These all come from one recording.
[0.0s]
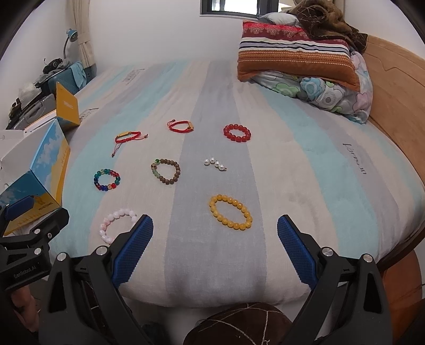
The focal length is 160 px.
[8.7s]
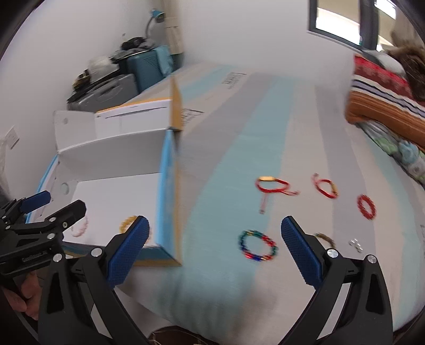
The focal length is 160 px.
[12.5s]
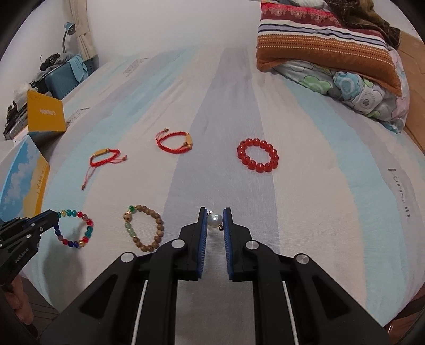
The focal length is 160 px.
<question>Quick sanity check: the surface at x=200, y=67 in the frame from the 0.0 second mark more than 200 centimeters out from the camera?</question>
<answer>No</answer>
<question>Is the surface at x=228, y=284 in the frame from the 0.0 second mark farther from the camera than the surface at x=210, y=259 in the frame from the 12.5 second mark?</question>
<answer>Yes</answer>
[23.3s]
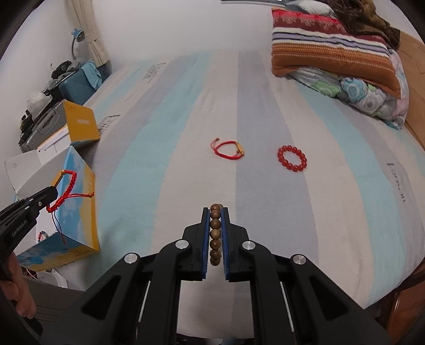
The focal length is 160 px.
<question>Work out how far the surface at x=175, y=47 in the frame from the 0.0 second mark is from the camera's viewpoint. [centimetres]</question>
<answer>About 91.7 centimeters</answer>
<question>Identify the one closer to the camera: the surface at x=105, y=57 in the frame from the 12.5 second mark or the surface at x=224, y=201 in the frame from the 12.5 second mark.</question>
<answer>The surface at x=224, y=201 in the frame from the 12.5 second mark</answer>
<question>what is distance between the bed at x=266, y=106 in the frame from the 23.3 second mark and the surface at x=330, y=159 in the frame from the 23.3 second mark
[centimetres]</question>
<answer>About 27.5 centimeters</answer>
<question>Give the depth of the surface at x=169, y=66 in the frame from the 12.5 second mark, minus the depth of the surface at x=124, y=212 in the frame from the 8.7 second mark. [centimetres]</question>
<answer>36.5 centimeters</answer>
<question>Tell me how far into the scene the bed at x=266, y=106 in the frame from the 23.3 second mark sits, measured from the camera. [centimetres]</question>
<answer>About 49.5 centimeters</answer>
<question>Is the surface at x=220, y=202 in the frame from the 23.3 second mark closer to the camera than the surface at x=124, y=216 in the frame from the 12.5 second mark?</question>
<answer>No</answer>
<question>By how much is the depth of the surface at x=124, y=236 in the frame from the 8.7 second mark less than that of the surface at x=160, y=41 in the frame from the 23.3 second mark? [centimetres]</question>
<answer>75.6 centimeters</answer>
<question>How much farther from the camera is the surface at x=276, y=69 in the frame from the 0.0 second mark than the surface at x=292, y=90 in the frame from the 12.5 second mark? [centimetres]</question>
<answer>16.4 centimeters</answer>
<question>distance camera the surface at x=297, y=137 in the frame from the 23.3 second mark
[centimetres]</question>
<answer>About 38.8 centimeters</answer>
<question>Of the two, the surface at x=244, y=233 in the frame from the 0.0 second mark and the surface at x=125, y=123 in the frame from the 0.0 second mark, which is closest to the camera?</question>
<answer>The surface at x=244, y=233 in the frame from the 0.0 second mark</answer>
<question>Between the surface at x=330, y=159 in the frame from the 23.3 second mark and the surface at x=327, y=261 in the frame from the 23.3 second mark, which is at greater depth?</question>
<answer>The surface at x=330, y=159 in the frame from the 23.3 second mark</answer>
